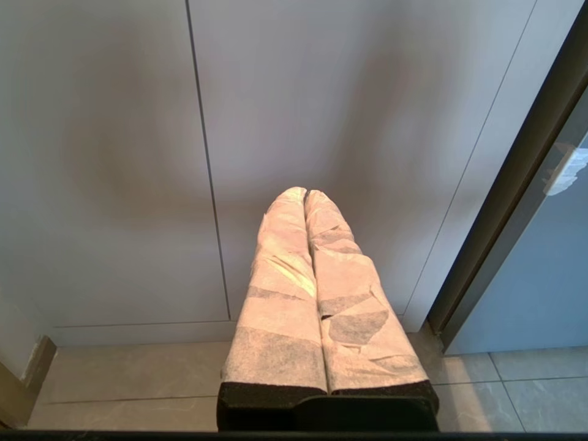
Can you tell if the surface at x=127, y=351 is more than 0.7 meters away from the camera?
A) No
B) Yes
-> B) Yes
